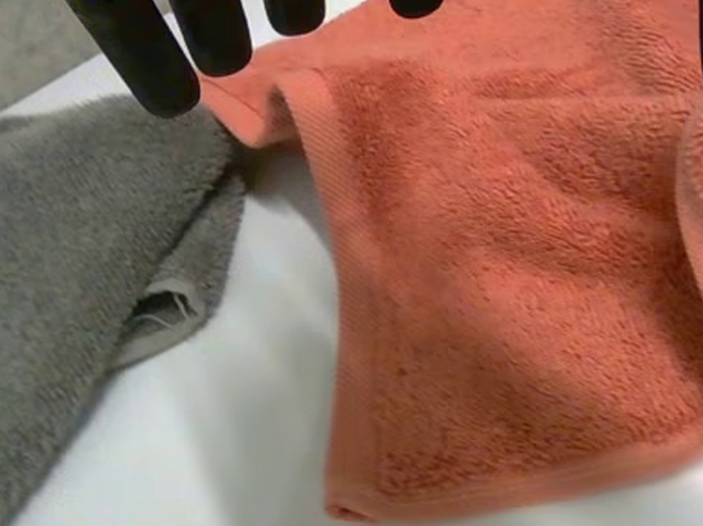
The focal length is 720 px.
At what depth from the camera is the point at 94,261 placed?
27.1cm

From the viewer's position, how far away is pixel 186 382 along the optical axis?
0.847 feet

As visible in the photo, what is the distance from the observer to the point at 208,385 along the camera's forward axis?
254mm

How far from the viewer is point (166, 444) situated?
243 millimetres

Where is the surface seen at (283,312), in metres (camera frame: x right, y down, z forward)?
(-0.024, 0.018, 0.267)

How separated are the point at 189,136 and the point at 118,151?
1.09 inches

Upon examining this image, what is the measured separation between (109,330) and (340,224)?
0.305ft

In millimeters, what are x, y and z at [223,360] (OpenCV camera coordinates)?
(-45, 34, 259)

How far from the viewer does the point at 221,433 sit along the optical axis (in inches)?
9.43

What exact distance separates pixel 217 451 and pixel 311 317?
5.5cm

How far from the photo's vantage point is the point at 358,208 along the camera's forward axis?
0.795 feet

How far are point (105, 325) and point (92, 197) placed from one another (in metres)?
0.050

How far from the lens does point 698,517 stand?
0.172m

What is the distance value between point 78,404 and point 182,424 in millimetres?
39

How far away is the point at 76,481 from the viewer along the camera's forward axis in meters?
0.245

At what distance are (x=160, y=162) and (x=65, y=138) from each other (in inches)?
1.45

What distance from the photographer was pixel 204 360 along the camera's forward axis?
0.262m

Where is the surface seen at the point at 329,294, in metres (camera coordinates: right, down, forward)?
(-0.007, 0.011, 0.264)
